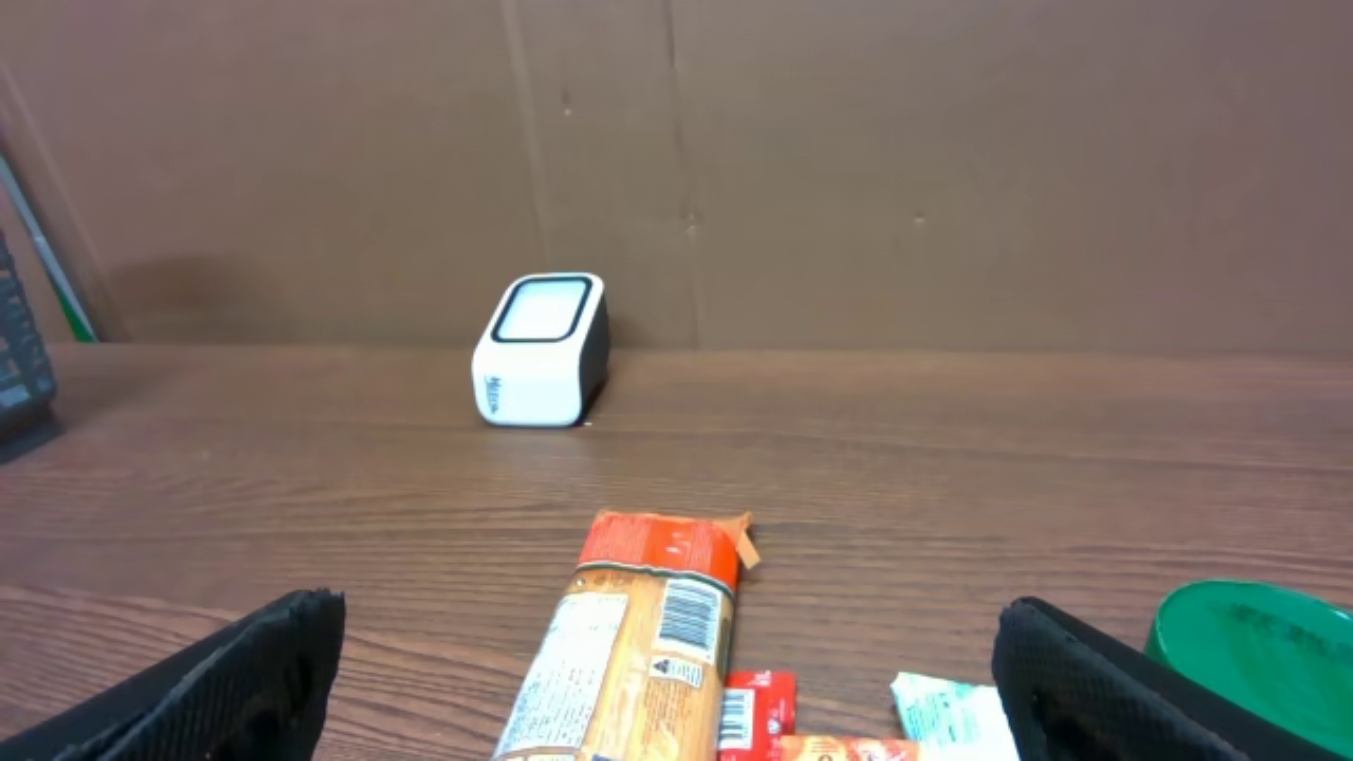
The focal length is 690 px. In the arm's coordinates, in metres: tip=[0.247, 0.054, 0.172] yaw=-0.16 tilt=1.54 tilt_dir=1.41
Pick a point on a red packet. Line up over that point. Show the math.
Red packet: pixel (757, 694)
Spot straight below the gripper: below the image
Error right in the image: about 0.019 m
Error up in the image: about 0.133 m
Image right, in the arm's axes = (cos(yaw), sin(yaw)) = (cos(-0.16), sin(-0.16)) = (0.987, -0.159)
Image up, in the arm's axes = (-sin(yaw), cos(yaw)) = (0.159, 0.987)
Move = error right * image right + error up * image up = 0.019 * (0.987, -0.159) + 0.133 * (0.159, 0.987) = (0.040, 0.128) m
Goal = tip + move = (0.247, 0.054) + (0.040, 0.128) = (0.287, 0.182) m
Distance to move = sqrt(0.040^2 + 0.128^2) = 0.134 m
Lined up before the move (within 0.02 m)? 0.134 >= 0.02, so no
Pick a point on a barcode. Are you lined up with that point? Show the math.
Barcode: pixel (688, 630)
Spot straight below the gripper: below the image
Error right in the image: about -0.008 m
Error up in the image: about 0.152 m
Image right, in the arm's axes = (cos(yaw), sin(yaw)) = (cos(-0.16), sin(-0.16)) = (0.987, -0.159)
Image up, in the arm's axes = (-sin(yaw), cos(yaw)) = (0.159, 0.987)
Move = error right * image right + error up * image up = -0.008 * (0.987, -0.159) + 0.152 * (0.159, 0.987) = (0.016, 0.151) m
Goal = tip + move = (0.247, 0.054) + (0.016, 0.151) = (0.263, 0.205) m
Distance to move = sqrt(0.016^2 + 0.151^2) = 0.152 m
Lined up (within 0.02 m)? 0.152 >= 0.02, so no
